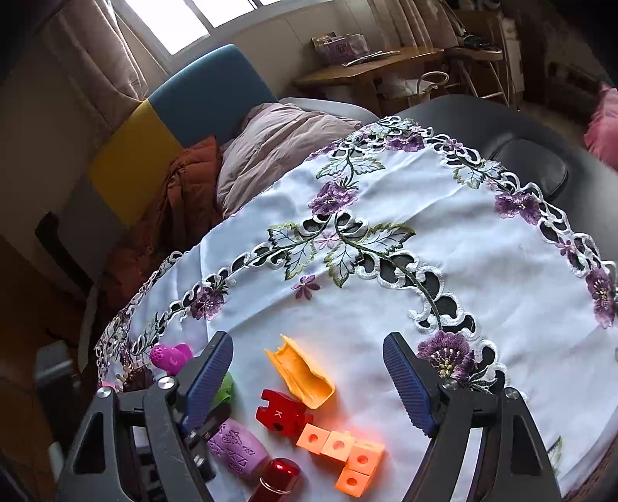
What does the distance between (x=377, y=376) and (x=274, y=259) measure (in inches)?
6.91

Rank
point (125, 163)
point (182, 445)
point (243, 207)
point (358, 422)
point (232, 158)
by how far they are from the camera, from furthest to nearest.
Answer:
point (125, 163)
point (232, 158)
point (243, 207)
point (358, 422)
point (182, 445)

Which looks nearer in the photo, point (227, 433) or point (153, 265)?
point (227, 433)

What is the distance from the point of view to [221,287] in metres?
0.293

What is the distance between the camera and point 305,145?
42.4cm

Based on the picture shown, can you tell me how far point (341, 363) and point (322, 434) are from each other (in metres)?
0.061

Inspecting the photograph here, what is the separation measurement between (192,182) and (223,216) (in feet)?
0.429

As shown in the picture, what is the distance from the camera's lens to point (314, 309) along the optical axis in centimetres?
22.2

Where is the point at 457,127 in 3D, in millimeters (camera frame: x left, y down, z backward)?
(-236, -225, -269)

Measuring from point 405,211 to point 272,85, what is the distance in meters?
1.069

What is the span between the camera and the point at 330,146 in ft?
1.210

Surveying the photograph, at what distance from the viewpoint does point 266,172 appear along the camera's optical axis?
44.5 centimetres

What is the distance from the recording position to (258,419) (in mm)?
169

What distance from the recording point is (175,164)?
0.557 meters

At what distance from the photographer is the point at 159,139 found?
24.62 inches

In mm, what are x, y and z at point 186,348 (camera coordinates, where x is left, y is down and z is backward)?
(155, 101, -265)

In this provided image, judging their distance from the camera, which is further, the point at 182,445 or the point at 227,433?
the point at 227,433

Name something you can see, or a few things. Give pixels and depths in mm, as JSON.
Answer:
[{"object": "tablecloth", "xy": [386, 309], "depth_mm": 190}, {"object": "orange clip", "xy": [299, 372], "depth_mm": 177}]
